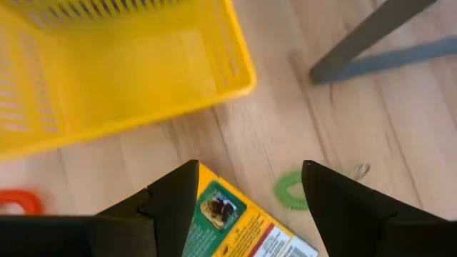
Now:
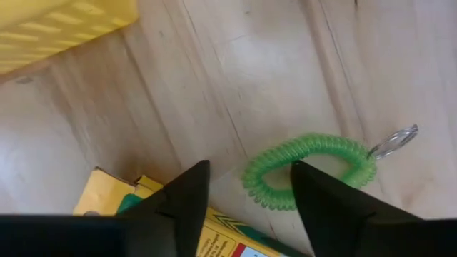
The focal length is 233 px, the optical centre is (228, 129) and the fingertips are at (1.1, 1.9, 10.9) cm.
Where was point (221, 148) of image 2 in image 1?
[260, 172]
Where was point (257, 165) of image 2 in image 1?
[281, 181]
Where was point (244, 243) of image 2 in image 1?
[274, 223]
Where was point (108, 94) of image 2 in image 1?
[200, 135]
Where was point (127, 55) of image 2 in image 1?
[214, 117]
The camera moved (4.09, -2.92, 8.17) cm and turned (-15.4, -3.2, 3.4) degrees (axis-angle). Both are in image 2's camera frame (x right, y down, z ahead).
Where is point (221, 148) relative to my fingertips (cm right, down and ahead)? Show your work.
In image 1: (260, 172)
Lens distortion: small
With the camera's turn undone = (260, 172) rotated by (15.4, 3.2, -3.4) degrees = (274, 107)
Parallax in x = 274 - 221 = 53 px
Pixels from centre = 274 - 228 = 46 px
Depth = (focal length · move right - pixels from centre · move ahead) / parallax = (233 · 4.09 - 46 · 8.17) / 53 = (952.97 - 375.82) / 53 = 577.15 / 53 = 10.9 cm
Right of the camera = (x - centre x) · depth / focal length = (221 - 228) · 10.9 / 233 = -0.3 cm
Down from the camera = (y - centre y) · depth / focal length = (148 - 129) · 10.9 / 233 = 0.9 cm
Offset = (right, down, depth) - fingertips = (-0.3, 0.9, 10.9) - (1.1, 1.9, 10.9) = (-1.4, -1.0, 0.0) cm
Would closing now pinch that exact spot? yes
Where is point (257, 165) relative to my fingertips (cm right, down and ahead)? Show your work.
In image 1: (281, 181)
Lens distortion: small
With the camera's turn undone = (281, 181) rotated by (15.4, 3.2, -3.4) degrees = (295, 114)
Parallax in y = 114 - 165 = -51 px
Pixels from centre = 114 - 129 = -15 px
Depth = (focal length · move down - pixels from centre · move ahead) / parallax = (233 · (-2.92) - (-15) · 8.17) / (-51) = (-680.36 - (-122.55)) / (-51) = -557.81 / (-51) = 10.9 cm
Right of the camera = (x - centre x) · depth / focal length = (257 - 228) · 10.9 / 233 = 1.4 cm
Down from the camera = (y - centre y) · depth / focal length = (165 - 129) · 10.9 / 233 = 1.7 cm
Offset = (right, down, depth) - fingertips = (1.4, 1.7, 10.9) - (1.1, 1.9, 10.9) = (0.3, -0.2, 0.0) cm
Would closing now pinch that exact spot? yes
